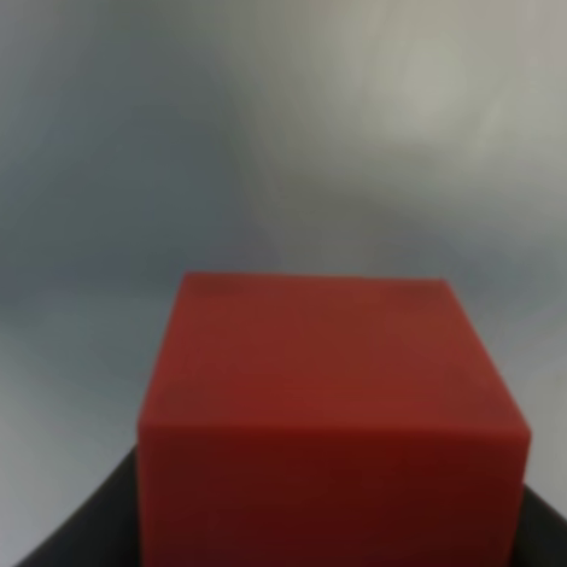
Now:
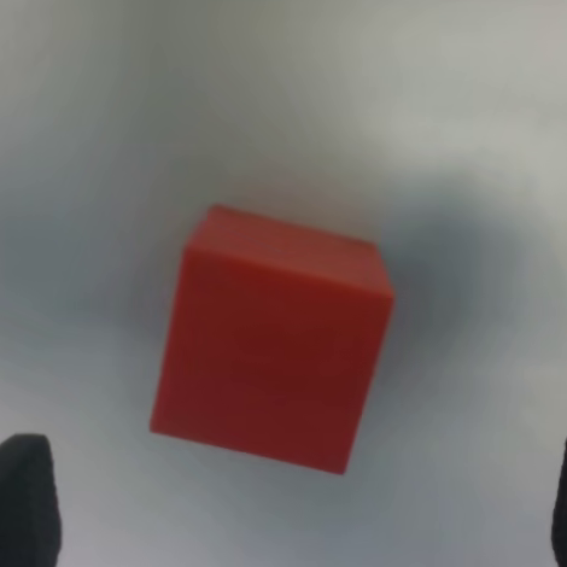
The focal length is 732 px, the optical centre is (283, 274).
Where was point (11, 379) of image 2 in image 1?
out of view
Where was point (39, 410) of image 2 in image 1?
out of view
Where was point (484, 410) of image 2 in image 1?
out of view
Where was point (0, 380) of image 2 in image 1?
out of view
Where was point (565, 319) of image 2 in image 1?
out of view
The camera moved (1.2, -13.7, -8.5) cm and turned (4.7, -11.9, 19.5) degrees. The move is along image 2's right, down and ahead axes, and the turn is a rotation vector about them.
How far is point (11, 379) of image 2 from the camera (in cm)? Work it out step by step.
Match in image 1: out of view, so can't triangulate
Depth by eye ≈ 18.9 cm
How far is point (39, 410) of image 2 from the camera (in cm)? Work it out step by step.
Match in image 1: out of view, so can't triangulate
Depth by eye ≈ 19.2 cm
